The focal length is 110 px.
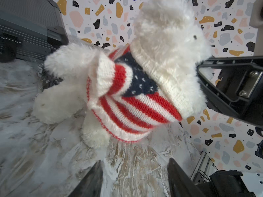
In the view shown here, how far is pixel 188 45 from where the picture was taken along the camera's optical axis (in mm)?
112

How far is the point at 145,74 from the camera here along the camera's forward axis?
11.9 cm

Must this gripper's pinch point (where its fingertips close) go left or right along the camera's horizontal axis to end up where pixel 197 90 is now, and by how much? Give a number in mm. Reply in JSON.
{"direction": "right", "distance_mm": 73}

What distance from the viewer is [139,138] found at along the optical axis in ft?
0.506

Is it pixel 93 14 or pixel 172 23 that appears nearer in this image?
pixel 172 23

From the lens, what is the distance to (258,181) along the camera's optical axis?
10.67 inches

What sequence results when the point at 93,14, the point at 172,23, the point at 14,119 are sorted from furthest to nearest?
1. the point at 93,14
2. the point at 14,119
3. the point at 172,23

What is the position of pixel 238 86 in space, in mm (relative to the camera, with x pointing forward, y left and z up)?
(122, -122, 13)

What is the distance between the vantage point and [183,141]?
0.544 metres

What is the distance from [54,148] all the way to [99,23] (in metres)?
0.567

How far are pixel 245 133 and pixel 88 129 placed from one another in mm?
732

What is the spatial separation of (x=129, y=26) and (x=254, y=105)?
69.4 centimetres

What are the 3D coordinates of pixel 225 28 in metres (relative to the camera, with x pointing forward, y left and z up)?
(0.598, -0.507, 0.353)

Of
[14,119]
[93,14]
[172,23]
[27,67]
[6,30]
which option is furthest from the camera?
[93,14]

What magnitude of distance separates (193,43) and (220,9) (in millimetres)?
768

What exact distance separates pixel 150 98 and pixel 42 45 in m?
0.315

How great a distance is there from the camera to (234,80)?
0.129 metres

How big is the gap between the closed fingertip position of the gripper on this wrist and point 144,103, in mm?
59

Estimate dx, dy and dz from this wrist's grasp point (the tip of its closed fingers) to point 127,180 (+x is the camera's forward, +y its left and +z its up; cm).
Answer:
(17.4, 1.1, -13.4)

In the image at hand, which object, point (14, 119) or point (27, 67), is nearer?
point (14, 119)

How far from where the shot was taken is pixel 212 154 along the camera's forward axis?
608 mm

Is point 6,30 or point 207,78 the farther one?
point 6,30

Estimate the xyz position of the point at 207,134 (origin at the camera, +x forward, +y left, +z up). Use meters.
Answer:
(0.625, -0.449, -0.199)

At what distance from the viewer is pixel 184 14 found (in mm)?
105

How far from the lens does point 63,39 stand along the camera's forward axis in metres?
0.302

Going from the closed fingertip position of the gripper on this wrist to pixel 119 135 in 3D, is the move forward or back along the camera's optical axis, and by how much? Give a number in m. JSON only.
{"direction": "forward", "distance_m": 0.048}

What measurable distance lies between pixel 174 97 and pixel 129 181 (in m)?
0.249
